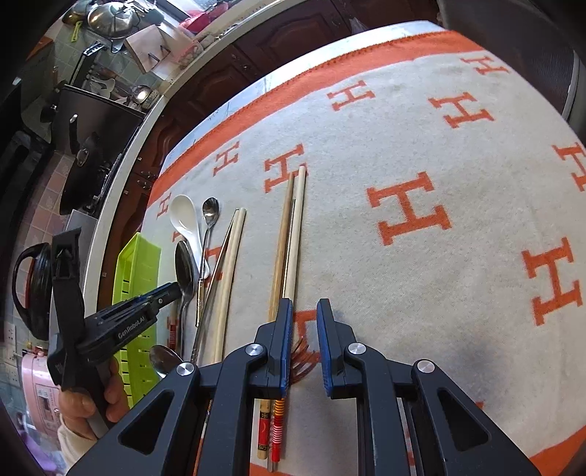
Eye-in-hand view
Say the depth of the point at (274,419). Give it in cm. Around 12.7 cm.
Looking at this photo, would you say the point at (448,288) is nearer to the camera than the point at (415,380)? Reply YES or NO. NO.
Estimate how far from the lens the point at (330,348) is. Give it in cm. Around 8.1 cm.
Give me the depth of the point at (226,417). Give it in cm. Around 4.6 cm.
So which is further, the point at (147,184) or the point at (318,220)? The point at (147,184).
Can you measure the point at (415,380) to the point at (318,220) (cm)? Around 12.8 cm.
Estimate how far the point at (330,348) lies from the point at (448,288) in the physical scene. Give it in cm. Around 7.9 cm.
